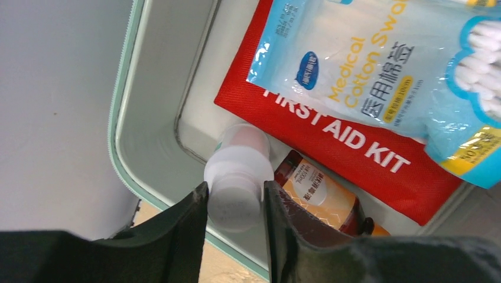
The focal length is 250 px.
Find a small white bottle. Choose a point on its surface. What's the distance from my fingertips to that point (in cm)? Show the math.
Where the fingertips would meet: pixel (240, 186), depth ≈ 14.8 cm
Small white bottle: pixel (239, 168), depth ≈ 13.9 cm
Ahead = object depth − fingertip depth = 13.9 − 14.8 = -0.9 cm
Right of the fingertips ≈ 0.0 cm
Down from the fingertips ≈ -1.2 cm
Straight-line distance = √(ahead² + right² + down²) = √((-0.9)² + 0.0² + (-1.2)²) = 1.5 cm
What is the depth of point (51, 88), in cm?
17.8
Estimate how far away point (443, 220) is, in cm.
18.4
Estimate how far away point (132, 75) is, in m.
0.168
